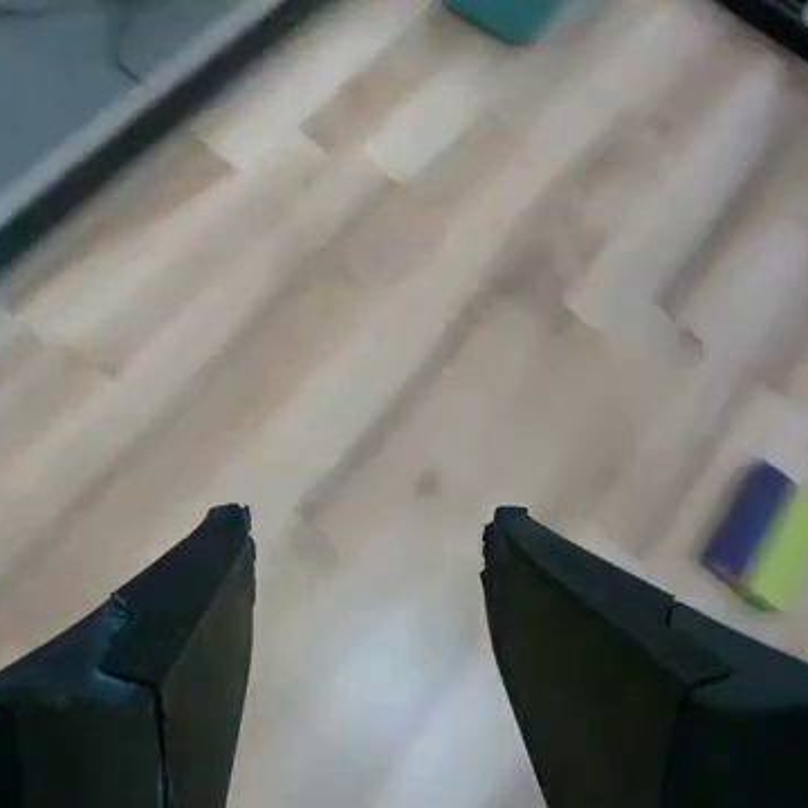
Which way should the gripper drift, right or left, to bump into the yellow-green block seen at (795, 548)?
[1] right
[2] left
1
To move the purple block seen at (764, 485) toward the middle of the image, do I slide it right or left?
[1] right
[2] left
2
